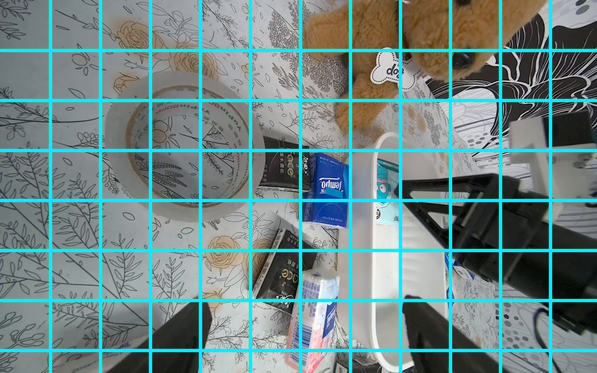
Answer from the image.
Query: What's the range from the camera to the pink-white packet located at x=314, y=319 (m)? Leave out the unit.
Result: 0.182
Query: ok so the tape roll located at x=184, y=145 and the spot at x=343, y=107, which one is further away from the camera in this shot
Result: spot at x=343, y=107
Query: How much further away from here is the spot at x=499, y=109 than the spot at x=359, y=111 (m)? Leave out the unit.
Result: 0.239
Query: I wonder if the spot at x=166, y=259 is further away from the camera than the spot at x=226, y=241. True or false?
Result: False
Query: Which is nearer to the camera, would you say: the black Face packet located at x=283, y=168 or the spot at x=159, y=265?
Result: spot at x=159, y=265
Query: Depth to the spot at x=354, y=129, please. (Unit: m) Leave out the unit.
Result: 0.297
